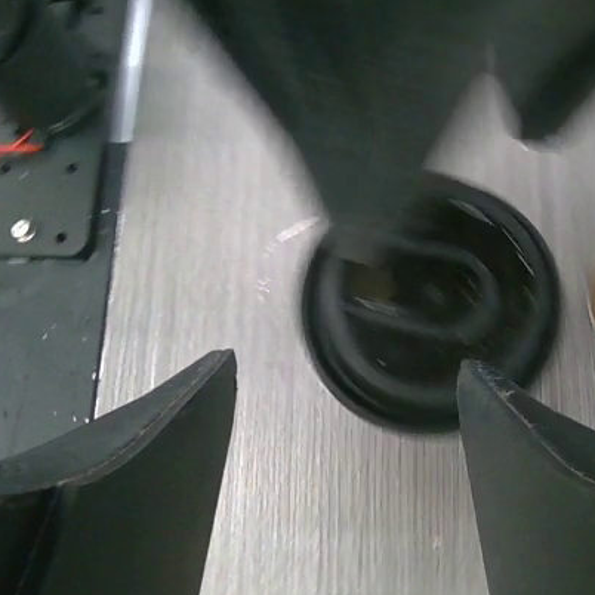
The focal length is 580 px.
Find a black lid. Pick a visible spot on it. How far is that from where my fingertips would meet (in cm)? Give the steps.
Where the fingertips would meet: at (343, 374), depth ≈ 14.9 cm
Black lid: at (465, 286), depth ≈ 18.3 cm
Ahead = object depth - fingertip depth = 18.3 - 14.9 = 3.4 cm
Right of the fingertips ≈ 3.8 cm
Down from the fingertips ≈ -2.4 cm
Straight-line distance = sqrt(ahead^2 + right^2 + down^2) = sqrt(3.4^2 + 3.8^2 + (-2.4)^2) = 5.6 cm
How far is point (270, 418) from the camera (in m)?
0.286
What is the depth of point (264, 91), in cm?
10.2
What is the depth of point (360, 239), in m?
0.119
